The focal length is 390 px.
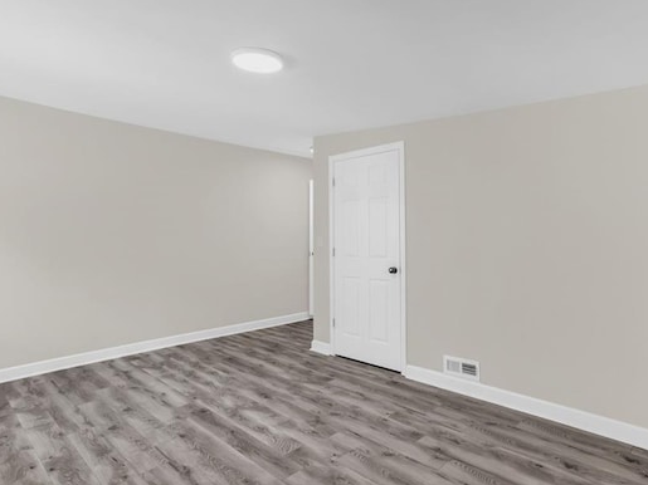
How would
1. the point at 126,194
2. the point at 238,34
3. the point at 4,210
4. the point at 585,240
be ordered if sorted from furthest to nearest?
the point at 126,194
the point at 4,210
the point at 585,240
the point at 238,34

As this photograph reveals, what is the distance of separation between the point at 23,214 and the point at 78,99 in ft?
3.78

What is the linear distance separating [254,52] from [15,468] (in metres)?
2.72

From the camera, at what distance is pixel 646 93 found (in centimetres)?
250

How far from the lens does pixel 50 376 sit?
3573 millimetres

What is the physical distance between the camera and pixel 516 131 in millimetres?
3015

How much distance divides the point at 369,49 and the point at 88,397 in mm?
3304

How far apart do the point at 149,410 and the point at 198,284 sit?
2069 millimetres

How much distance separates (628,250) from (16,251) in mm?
4851

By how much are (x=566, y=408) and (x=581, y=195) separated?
4.99ft

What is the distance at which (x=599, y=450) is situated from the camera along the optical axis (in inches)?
92.5

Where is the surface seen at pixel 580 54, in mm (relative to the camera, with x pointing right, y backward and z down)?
(1450, -2199, -1060)

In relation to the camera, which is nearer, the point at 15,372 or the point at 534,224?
the point at 534,224

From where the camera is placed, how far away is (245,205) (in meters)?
5.30

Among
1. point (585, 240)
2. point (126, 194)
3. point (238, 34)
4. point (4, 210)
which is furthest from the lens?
point (126, 194)

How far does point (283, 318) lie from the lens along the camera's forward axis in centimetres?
570

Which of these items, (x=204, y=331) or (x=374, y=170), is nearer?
(x=374, y=170)

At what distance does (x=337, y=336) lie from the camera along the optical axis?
4238 mm

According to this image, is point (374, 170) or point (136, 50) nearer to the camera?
point (136, 50)

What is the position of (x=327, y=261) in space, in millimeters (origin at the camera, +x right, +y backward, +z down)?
(46, -4374, 224)

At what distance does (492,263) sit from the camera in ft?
10.3

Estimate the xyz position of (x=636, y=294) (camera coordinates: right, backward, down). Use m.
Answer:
(2.05, -2.50, 0.34)

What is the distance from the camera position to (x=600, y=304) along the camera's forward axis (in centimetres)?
263
